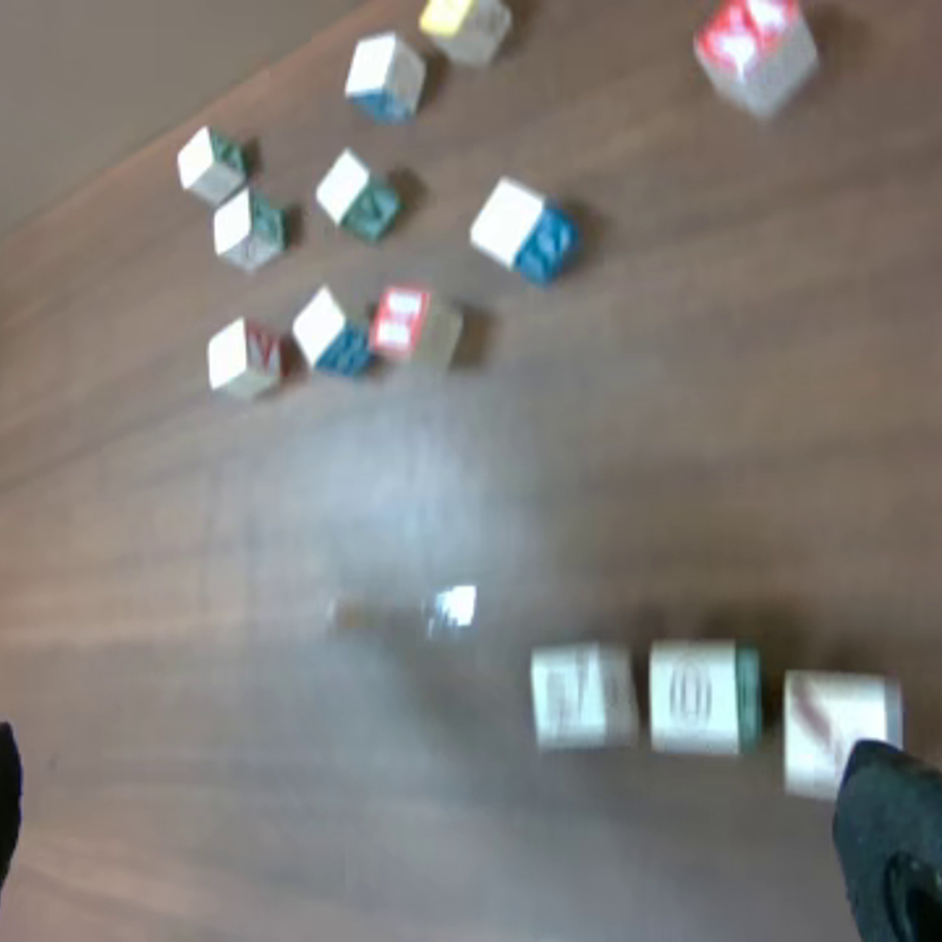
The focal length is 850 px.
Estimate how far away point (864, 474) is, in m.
0.294
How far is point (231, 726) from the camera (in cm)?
46.2
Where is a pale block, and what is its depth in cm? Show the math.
Pixel: (579, 676)
Endpoints: (535, 700), (632, 692)
Size in pixels = sqrt((632 - 535)^2 + (700 - 692)^2) = 97 px
Physical size ≈ 3.6 cm
Depth = focal length * physical size / size in pixels = 850 * 3.6 / 97 = 31.5 cm
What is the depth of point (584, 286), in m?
0.381
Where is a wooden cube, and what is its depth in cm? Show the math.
Pixel: (707, 671)
Endpoints: (650, 697), (760, 697)
Size in pixels = 760 - 650 = 110 px
Physical size ≈ 3.6 cm
Depth = focal length * physical size / size in pixels = 850 * 3.6 / 110 = 27.8 cm
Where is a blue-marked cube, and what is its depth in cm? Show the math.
Pixel: (522, 231)
Endpoints: (486, 207), (568, 259)
Size in pixels = sqrt((568 - 486)^2 + (259 - 207)^2) = 97 px
Physical size ≈ 4.4 cm
Depth = focal length * physical size / size in pixels = 850 * 4.4 / 97 = 38.6 cm
